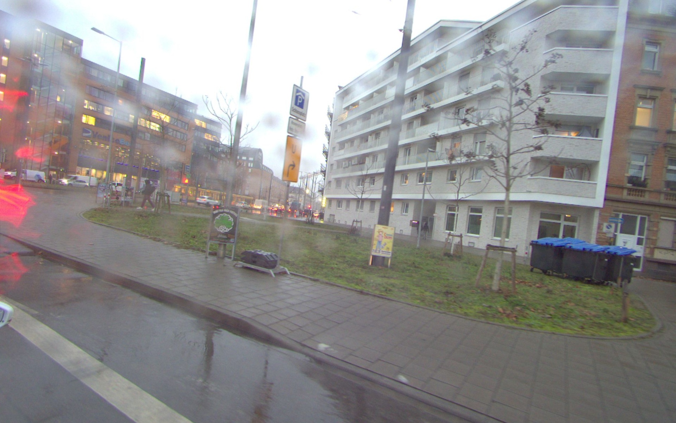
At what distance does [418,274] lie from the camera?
1008cm

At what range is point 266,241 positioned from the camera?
13567 mm

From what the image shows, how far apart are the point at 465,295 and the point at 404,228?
3096 cm

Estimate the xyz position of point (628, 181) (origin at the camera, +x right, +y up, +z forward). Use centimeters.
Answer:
(1914, 251, 2298)

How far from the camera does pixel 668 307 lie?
9938 mm

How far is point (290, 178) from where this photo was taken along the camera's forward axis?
7276 mm

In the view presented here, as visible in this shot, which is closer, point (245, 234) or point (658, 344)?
point (658, 344)

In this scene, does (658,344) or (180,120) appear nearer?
(658,344)

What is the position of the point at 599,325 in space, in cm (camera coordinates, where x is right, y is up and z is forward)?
(483, -187, 644)

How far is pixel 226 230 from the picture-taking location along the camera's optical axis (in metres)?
8.42

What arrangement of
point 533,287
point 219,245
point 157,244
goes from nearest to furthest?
point 219,245 < point 157,244 < point 533,287

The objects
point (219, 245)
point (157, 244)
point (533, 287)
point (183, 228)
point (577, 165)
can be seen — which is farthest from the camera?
point (577, 165)

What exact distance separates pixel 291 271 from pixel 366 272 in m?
2.27

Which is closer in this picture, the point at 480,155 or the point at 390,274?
the point at 480,155

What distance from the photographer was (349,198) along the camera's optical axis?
51.8m

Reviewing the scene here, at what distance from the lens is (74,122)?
2971 inches

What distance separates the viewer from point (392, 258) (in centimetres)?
1044

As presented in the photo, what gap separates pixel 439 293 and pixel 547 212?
2125 cm

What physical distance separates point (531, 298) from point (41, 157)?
90.4m

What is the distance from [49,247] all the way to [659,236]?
104ft

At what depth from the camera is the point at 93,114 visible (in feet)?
257

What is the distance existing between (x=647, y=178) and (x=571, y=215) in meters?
4.84

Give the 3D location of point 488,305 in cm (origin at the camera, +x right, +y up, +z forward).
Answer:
(297, -162, 690)
